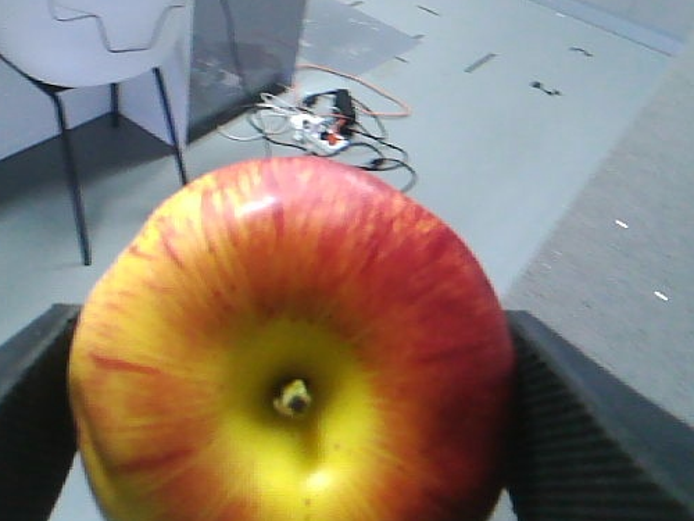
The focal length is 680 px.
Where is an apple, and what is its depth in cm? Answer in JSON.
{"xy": [293, 359], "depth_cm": 9.9}
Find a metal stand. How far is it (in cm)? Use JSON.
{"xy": [50, 89], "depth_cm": 165.3}
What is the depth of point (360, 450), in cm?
9.5
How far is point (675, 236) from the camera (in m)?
0.874
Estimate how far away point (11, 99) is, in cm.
196.2
